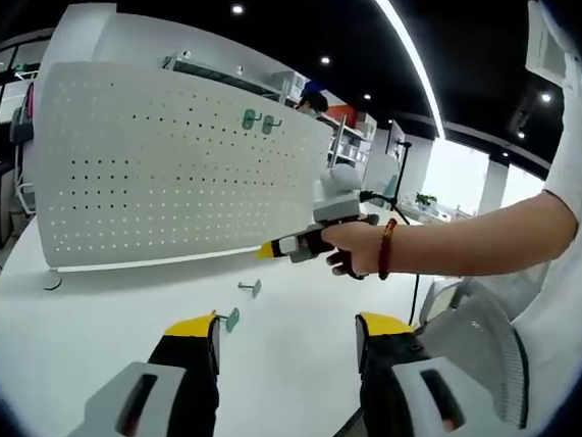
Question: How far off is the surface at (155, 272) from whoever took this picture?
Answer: That's 13.8 inches.

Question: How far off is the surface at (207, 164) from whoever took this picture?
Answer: That's 15.3 inches.

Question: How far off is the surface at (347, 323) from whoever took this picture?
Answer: That's 14.1 inches.

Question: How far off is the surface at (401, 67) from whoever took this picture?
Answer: That's 100.1 inches.

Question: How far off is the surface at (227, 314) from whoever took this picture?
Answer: That's 12.4 inches.

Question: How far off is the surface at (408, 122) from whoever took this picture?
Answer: That's 182.0 inches.

